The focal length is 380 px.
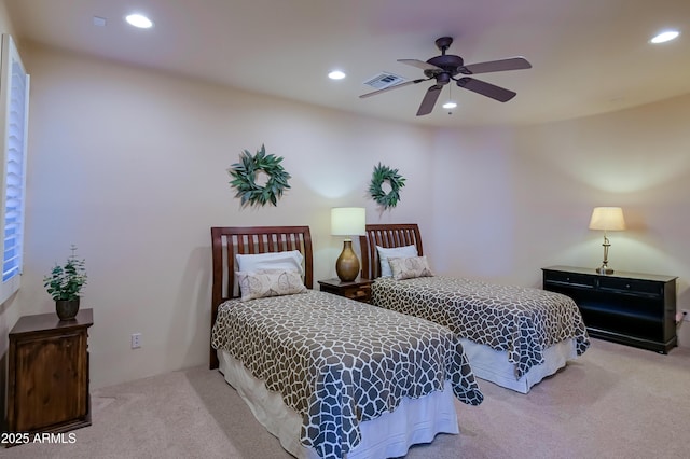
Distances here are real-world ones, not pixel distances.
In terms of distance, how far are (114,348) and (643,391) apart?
14.4 feet

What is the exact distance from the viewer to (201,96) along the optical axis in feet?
12.0

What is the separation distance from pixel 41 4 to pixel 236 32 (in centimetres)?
117

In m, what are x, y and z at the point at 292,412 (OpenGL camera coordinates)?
(-0.31, -1.09, -2.27)

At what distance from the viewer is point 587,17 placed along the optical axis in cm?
250

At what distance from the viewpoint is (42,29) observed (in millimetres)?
2684

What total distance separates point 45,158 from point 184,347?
1.94 m

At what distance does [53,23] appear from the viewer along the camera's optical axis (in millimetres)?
2600

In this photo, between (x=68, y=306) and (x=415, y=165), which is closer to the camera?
(x=68, y=306)

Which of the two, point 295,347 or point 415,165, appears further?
point 415,165

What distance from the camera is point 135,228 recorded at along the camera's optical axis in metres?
3.31

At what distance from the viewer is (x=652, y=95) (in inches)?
161

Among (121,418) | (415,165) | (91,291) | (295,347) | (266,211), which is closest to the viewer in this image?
(295,347)

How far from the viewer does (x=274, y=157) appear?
13.4ft

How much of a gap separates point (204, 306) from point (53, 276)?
49.8 inches

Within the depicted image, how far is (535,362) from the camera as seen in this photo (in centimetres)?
301

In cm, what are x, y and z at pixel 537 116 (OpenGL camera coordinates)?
(247, 145, -490)

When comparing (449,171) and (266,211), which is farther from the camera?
(449,171)

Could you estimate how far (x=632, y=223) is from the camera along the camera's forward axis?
4578 mm

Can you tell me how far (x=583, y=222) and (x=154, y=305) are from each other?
5.07 m

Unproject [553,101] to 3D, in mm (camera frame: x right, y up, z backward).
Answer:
(2329, 1426, -4258)

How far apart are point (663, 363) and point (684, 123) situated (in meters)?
2.58

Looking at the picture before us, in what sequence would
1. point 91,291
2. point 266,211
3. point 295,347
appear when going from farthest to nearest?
1. point 266,211
2. point 91,291
3. point 295,347
